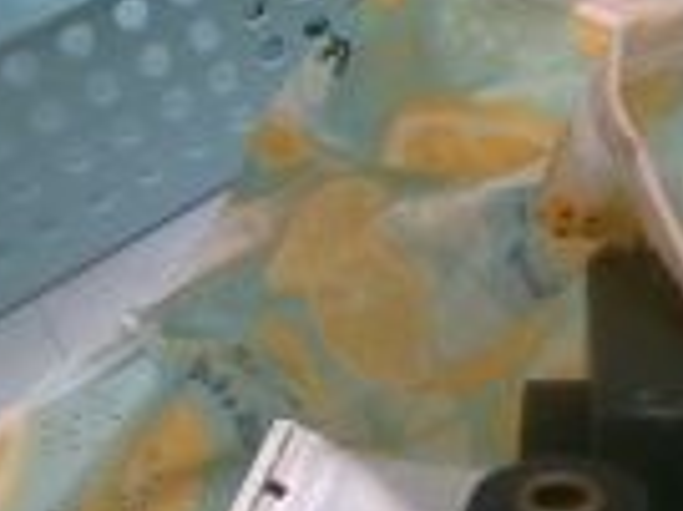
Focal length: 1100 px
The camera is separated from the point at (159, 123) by 0.317 m.
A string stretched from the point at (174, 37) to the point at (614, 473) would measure 0.249 m.
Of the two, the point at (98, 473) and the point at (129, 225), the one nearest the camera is the point at (98, 473).
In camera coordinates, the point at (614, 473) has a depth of 0.072 m.
